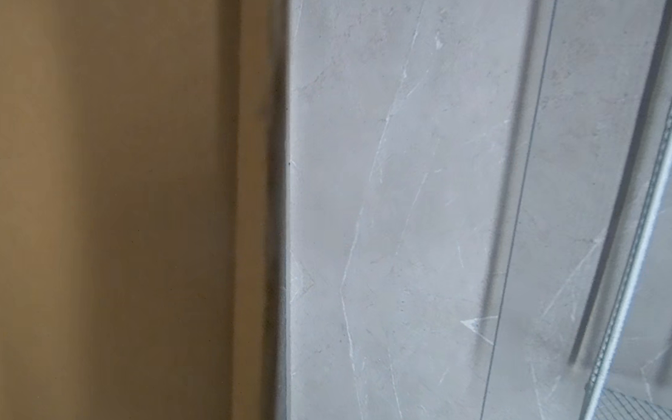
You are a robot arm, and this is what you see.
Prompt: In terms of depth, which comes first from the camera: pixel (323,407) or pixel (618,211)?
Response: Pixel (618,211)

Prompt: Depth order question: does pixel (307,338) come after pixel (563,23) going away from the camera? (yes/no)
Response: Yes

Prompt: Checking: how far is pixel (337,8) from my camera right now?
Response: ~43.9 centimeters

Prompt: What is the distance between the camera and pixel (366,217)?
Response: ~47.5 centimeters

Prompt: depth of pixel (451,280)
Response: ~45.3 centimeters

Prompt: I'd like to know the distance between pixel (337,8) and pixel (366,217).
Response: ~20.4 centimeters

